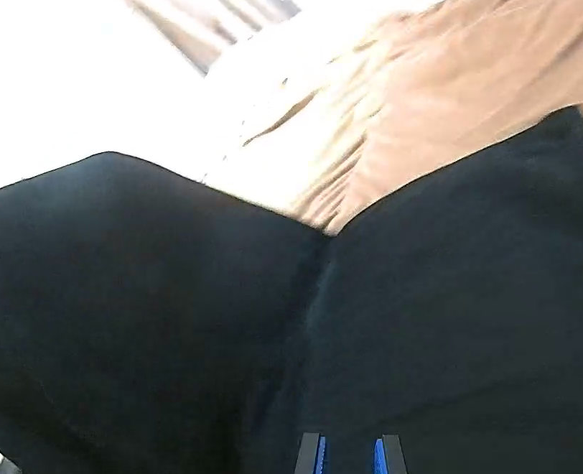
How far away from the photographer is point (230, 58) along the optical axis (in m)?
1.470

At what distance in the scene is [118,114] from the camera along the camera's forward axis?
1.337 metres

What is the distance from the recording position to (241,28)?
4.590 feet

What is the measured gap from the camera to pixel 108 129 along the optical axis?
1288 millimetres

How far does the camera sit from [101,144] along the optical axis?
4.107ft

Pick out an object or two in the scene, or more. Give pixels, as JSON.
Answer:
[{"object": "black pants", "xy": [498, 311]}]
